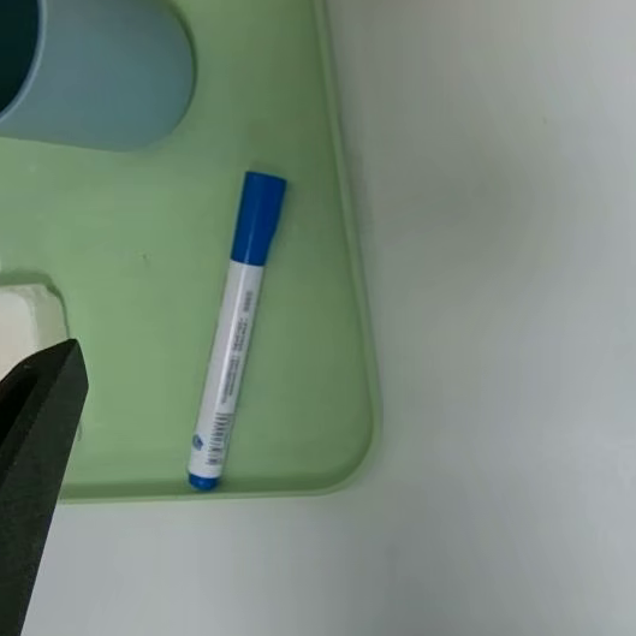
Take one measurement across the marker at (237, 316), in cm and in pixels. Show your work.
Physical size ~ 14.5 cm
Edge pixels: (202, 491), (267, 174)
Apparent size = sqrt((267 - 202)**2 + (491 - 174)**2) = 324 px
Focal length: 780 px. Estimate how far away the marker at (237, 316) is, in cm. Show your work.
Distance = focal length * physical size / apparent size = 780 * 14.5 / 324 = 34.9 cm
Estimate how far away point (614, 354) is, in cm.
29.7
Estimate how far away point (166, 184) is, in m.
0.358
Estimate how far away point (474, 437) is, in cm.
32.4
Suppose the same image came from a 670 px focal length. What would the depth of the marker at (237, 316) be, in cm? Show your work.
Distance = focal length * physical size / apparent size = 670 * 14.5 / 324 = 30.0 cm
